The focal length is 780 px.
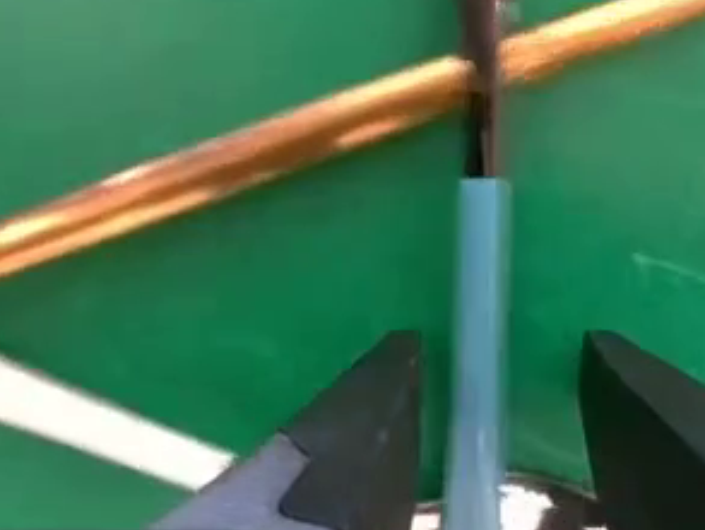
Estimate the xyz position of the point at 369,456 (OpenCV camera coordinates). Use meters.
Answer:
(0.002, 0.017, 0.070)

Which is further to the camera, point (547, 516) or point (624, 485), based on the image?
point (547, 516)

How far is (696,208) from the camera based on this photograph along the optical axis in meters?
0.104

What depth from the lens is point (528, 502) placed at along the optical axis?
11.2cm

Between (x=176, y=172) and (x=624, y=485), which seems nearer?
(x=624, y=485)

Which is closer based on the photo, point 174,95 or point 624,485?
point 624,485

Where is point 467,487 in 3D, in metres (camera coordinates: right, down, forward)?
(0.016, 0.031, 0.108)

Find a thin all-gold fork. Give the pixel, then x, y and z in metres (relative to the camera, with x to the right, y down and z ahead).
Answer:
(256, 160), at (-0.013, -0.014, 0.107)

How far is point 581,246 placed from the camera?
0.351 ft

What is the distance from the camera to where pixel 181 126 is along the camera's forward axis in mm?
109

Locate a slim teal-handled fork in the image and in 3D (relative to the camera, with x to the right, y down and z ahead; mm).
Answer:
(477, 268), at (17, 0, 105)

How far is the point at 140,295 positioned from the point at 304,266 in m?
0.023

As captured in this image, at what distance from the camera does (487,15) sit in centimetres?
10.0

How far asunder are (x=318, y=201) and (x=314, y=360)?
0.89 inches

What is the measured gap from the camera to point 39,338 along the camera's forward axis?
4.57 inches

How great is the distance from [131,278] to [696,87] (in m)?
0.083

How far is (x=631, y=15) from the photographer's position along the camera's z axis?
0.100 metres

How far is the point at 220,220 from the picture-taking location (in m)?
0.111
